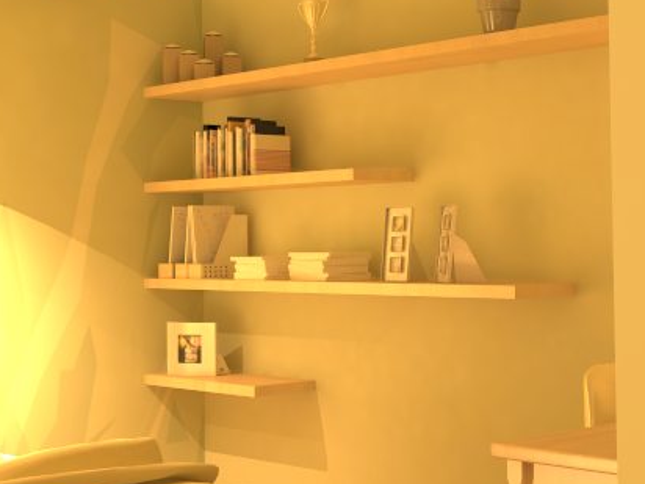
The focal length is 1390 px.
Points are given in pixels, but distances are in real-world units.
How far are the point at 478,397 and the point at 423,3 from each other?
1.43 metres

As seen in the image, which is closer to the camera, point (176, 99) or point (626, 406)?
point (626, 406)

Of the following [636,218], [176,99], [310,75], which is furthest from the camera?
[176,99]

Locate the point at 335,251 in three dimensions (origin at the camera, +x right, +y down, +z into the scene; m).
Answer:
(0.05, 0.04, 5.41)

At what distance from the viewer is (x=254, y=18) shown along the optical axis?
580 centimetres

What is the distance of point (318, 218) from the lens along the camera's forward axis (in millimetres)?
5487

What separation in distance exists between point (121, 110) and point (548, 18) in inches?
80.0

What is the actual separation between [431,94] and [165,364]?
1.77 meters

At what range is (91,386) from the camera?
573 centimetres

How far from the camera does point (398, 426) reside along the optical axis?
5.15 m

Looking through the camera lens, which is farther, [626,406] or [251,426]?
[251,426]

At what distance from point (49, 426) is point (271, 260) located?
1.14 m

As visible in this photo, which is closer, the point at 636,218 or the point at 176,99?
the point at 636,218

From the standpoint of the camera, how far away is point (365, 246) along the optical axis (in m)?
5.28

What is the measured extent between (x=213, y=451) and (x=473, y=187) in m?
1.90

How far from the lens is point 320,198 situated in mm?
5481

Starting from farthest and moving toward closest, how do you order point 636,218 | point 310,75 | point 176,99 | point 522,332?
point 176,99 → point 310,75 → point 522,332 → point 636,218

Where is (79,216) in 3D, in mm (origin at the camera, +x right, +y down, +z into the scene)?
(-980, -104, 5692)

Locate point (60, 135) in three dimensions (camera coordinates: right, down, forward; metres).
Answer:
(-1.05, -0.43, 5.64)

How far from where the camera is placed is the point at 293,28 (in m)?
5.60

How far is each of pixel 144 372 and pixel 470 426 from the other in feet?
5.33

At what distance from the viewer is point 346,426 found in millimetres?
5371

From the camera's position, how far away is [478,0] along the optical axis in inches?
176
